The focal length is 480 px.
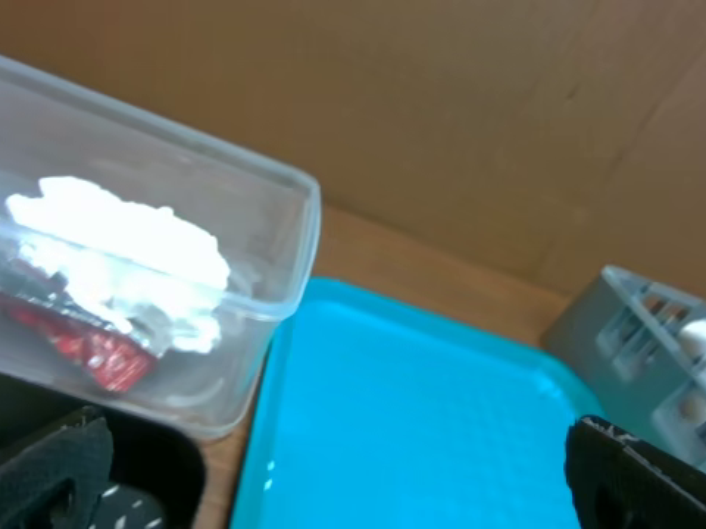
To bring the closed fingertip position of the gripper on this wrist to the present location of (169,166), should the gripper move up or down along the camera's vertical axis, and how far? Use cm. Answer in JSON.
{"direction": "up", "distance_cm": 11.0}

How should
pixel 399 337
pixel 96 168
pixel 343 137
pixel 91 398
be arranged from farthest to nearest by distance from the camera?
pixel 343 137
pixel 399 337
pixel 96 168
pixel 91 398

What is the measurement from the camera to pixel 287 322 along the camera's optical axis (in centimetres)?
37.3

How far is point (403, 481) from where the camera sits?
0.301 meters

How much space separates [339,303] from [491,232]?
29.8 centimetres

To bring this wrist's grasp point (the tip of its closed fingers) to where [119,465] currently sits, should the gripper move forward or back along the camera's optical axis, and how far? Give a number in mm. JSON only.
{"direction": "forward", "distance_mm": 130}

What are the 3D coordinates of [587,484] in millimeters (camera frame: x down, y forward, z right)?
(41, 89, 43)

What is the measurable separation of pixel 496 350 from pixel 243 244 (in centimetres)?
26.0

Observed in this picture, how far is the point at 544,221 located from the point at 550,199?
0.102ft

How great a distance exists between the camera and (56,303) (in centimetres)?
25.5

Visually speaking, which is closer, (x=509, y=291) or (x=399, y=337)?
(x=399, y=337)

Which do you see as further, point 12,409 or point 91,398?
point 91,398

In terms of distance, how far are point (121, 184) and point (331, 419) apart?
24.7 centimetres

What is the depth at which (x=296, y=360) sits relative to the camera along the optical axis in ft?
1.152

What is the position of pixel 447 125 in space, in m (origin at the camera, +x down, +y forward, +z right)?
(-0.165, 0.568, 0.112)

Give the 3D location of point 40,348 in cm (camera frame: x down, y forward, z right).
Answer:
(4.8, 26.3, -17.6)

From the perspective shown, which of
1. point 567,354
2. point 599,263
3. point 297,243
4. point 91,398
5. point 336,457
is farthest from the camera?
point 599,263

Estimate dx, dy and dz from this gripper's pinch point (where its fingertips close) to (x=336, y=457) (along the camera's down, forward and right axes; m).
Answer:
(0.086, 0.199, -0.007)

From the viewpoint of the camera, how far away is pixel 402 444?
326 mm

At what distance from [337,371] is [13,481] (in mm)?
300

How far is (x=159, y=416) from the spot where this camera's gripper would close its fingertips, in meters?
0.205

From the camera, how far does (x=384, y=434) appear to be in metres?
0.327

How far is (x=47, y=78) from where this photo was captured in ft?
1.104

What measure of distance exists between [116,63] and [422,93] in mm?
358

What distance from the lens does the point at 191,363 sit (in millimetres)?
263

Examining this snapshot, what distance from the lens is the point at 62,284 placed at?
0.255 meters

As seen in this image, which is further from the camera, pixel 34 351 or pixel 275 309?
pixel 34 351
